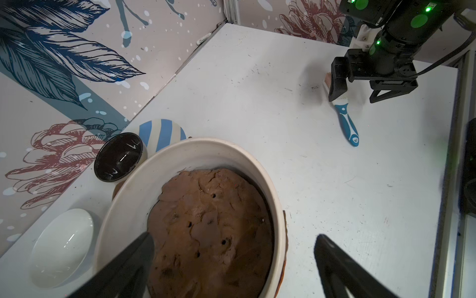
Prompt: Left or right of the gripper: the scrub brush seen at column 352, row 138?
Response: Right

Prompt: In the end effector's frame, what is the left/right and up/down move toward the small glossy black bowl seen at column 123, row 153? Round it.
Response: Left: 27 cm / down: 11 cm

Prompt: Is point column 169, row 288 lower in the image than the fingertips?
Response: Yes

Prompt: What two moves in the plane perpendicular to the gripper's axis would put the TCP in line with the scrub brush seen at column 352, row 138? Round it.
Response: Right: 25 cm / down: 6 cm

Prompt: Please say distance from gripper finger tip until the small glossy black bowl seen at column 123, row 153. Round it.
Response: 41 cm

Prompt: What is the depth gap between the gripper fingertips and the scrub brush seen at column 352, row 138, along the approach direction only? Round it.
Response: 26 cm

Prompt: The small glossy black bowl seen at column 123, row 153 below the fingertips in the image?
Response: No

